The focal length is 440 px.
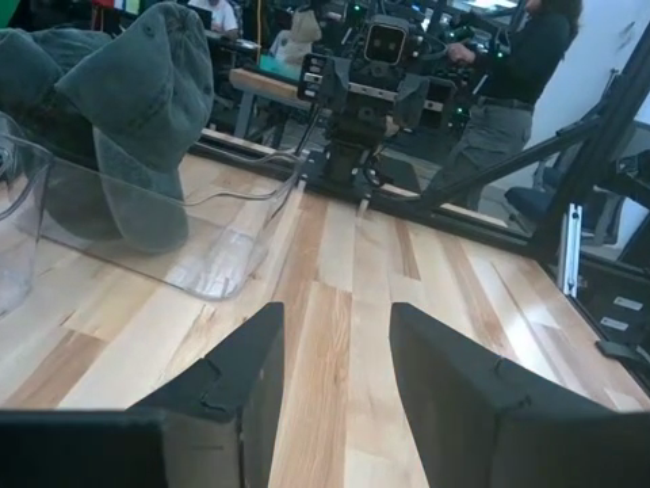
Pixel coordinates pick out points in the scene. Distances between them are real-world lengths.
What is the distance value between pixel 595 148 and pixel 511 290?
0.270 m

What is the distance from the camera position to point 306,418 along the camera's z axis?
30.3 centimetres

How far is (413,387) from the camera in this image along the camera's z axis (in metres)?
0.091

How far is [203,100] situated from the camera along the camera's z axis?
0.439 meters

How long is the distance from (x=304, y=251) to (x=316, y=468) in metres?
0.297

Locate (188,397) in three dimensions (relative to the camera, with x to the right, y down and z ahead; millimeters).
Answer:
(-19, 21, 59)

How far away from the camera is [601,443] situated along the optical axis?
0.044 m

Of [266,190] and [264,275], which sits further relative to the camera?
[266,190]

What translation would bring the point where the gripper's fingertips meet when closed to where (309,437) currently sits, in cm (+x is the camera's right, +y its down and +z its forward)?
(-1.5, 10.8, 17.9)

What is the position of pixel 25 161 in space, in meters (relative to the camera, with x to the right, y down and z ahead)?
(-0.249, -0.068, 0.349)

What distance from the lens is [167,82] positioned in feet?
1.132

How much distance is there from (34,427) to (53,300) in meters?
0.348

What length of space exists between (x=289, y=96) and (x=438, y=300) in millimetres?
1698

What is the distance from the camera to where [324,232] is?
1.988 feet

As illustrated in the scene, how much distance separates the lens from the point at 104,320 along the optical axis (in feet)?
1.063

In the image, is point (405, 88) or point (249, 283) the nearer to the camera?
point (249, 283)

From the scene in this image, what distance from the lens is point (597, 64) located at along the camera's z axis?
2932 mm

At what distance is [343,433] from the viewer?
0.989 ft

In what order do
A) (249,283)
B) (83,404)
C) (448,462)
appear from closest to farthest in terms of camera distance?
(448,462)
(83,404)
(249,283)

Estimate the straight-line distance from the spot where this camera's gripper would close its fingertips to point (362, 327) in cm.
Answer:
32.1

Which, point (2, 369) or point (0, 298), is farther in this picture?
point (0, 298)

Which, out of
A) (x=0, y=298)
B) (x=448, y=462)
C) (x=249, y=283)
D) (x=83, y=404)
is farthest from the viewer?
(x=249, y=283)

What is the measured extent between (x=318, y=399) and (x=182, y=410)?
28.3 centimetres

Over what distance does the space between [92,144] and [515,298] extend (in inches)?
20.78

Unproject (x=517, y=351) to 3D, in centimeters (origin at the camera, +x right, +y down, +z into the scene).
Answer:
(20.3, 11.4, 47.1)

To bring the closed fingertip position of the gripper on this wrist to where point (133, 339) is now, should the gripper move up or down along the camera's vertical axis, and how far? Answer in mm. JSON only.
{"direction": "down", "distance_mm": 51}

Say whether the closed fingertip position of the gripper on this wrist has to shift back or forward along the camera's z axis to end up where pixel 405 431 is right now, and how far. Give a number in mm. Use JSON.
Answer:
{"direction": "forward", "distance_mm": 211}
